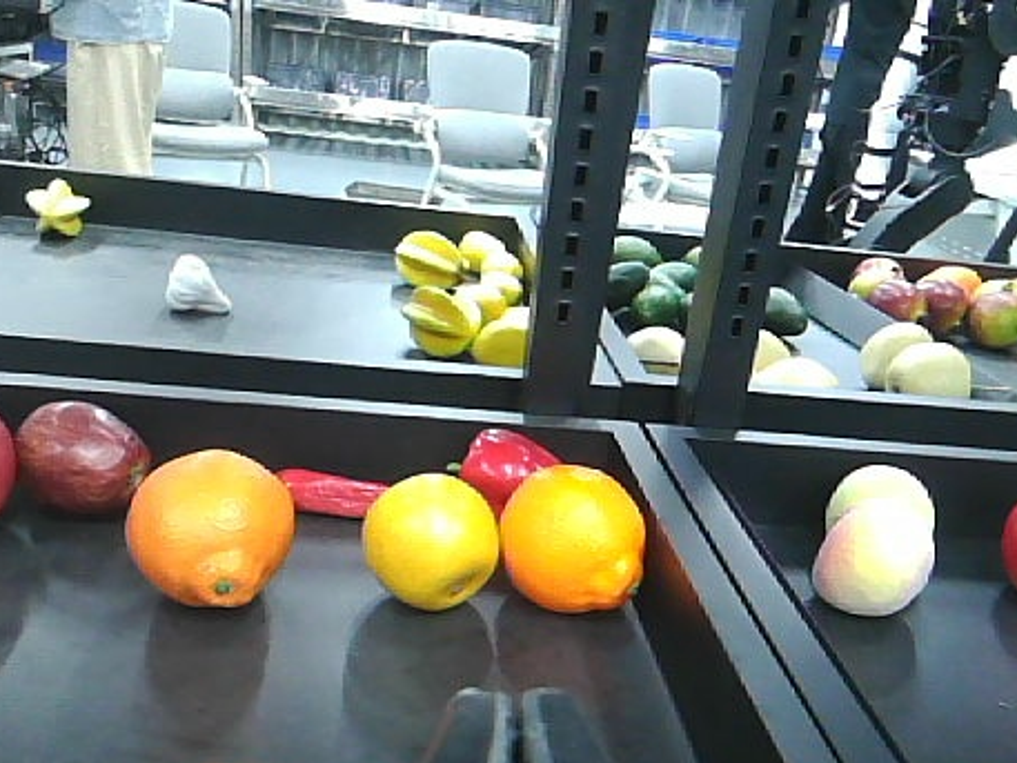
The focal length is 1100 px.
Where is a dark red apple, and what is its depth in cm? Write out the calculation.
Pixel: (85, 461)
Edge pixels: (83, 401), (83, 512)
Span in pixels = 512 - 401 = 111 px
True span ≈ 7.5 cm
Depth = focal length · true span / span in pixels = 1100 · 7.5 / 111 = 74.3 cm
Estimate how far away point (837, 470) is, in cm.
86.2
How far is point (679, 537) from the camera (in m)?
0.678
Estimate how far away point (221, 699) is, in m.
0.582
